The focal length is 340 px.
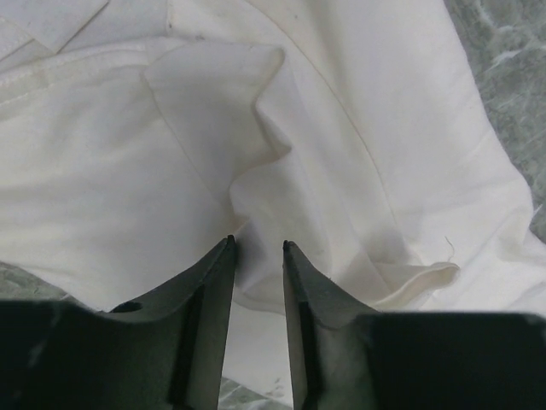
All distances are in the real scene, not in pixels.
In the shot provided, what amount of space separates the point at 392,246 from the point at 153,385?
190 mm

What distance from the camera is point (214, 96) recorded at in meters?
0.153

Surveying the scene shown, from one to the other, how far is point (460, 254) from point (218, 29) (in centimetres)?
23.3

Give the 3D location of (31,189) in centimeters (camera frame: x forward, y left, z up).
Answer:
(14.8, 10.7, 0.8)

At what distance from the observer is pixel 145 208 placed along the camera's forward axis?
165 mm

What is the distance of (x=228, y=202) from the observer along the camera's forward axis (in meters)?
0.175

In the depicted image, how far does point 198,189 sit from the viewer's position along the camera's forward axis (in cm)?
16.8

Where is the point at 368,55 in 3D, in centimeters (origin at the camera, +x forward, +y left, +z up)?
(17.4, -5.1, 8.0)

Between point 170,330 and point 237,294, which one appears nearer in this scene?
point 170,330

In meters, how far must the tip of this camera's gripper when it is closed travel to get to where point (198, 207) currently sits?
0.043

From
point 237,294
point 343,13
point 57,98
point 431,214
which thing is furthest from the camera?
point 431,214

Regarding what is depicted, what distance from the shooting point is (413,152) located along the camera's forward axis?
20.8 cm

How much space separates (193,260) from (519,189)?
0.230 meters

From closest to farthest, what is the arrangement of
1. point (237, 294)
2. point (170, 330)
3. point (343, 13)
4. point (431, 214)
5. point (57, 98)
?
point (170, 330), point (57, 98), point (343, 13), point (237, 294), point (431, 214)

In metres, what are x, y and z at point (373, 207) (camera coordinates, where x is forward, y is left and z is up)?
(0.208, -0.063, 0.000)

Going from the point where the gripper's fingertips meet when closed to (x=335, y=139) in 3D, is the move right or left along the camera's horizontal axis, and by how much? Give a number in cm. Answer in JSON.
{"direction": "right", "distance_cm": 4.1}

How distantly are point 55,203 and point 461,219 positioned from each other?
252mm

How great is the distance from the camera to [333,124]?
17.8cm

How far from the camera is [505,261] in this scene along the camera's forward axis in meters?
0.282

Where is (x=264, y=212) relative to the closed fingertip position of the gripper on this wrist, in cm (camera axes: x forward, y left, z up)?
(1.8, -0.2, 1.5)

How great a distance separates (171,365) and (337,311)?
37 millimetres

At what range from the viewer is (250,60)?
0.149m

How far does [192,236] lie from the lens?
178 mm

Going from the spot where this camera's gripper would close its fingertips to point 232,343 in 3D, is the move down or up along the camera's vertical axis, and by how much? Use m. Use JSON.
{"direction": "down", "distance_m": 0.070}

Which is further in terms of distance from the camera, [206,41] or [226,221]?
[226,221]

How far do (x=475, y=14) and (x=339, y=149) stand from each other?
0.109 metres
